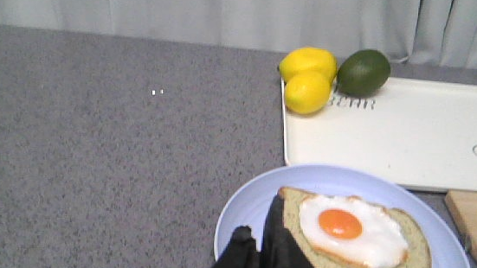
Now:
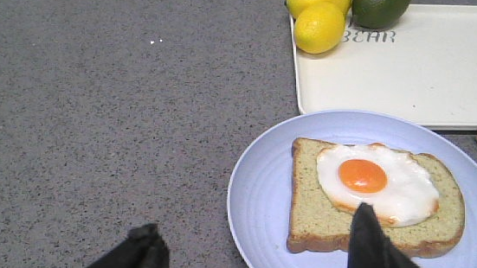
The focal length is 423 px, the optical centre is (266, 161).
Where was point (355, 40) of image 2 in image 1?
[339, 104]
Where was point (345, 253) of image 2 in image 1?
out of view
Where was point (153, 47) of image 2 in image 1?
[154, 96]
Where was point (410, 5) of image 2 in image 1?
[389, 78]
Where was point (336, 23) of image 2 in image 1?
[322, 89]
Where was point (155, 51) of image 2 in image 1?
[156, 100]
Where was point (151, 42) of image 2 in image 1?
[153, 93]
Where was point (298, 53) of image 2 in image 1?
[287, 112]
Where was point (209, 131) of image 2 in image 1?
[201, 175]
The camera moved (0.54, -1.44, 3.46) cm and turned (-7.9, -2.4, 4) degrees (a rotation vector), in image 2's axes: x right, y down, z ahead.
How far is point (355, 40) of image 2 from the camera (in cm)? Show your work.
Match in image 1: (339, 104)
Lens distortion: small
Corrected for the turn = (339, 104) rotated by (7.9, 2.4, -4) degrees = (353, 37)
Disparity in y = 37 - 40 = -3 px, too small to triangulate
Depth ≈ 56.9 cm
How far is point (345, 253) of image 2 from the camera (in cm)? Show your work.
Match in image 1: out of view, so can't triangulate
Depth ≈ 34.3 cm
